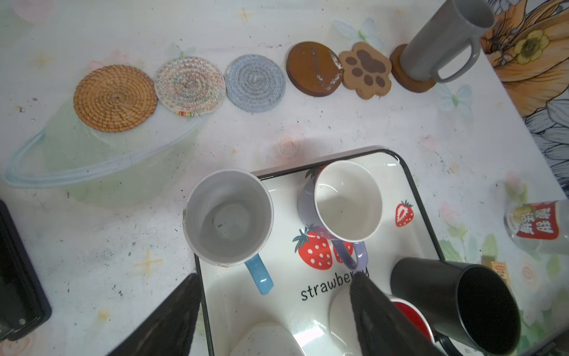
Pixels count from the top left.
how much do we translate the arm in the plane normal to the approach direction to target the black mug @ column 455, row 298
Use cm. 18.8 centimeters to the right, 11.6 centimeters down
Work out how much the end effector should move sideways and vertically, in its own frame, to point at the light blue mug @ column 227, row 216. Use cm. 6.7 centimeters to the left, 8.9 centimeters down
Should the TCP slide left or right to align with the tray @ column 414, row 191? right
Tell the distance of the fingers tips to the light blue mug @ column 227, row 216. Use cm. approx. 19.7 centimeters
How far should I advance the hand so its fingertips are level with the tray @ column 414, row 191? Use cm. approx. 22.0 centimeters
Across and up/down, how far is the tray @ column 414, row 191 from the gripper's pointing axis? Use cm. 23.3 centimeters to the right, 8.9 centimeters down
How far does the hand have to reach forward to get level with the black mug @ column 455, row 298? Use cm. approx. 6.7 centimeters
